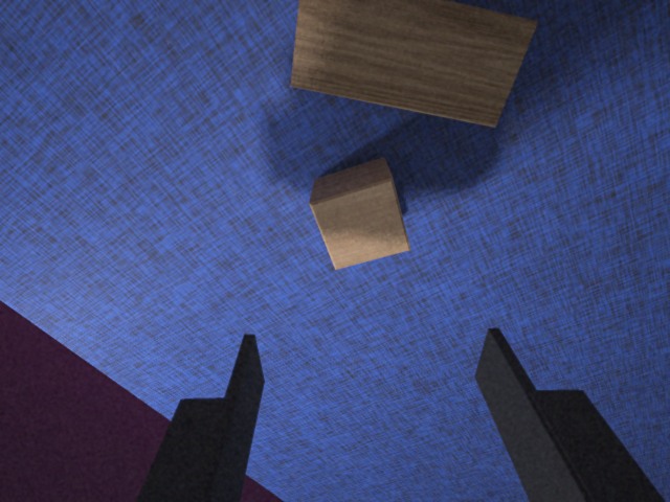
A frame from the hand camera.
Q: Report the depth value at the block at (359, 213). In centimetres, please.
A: 18.3
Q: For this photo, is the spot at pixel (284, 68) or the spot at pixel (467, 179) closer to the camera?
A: spot at pixel (284, 68)
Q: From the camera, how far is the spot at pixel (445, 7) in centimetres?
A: 13.2
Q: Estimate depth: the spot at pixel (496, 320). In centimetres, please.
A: 27.6
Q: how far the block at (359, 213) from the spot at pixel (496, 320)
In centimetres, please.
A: 17.2
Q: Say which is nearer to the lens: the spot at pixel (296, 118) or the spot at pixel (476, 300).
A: spot at pixel (296, 118)
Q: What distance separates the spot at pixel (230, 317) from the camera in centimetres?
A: 28.1
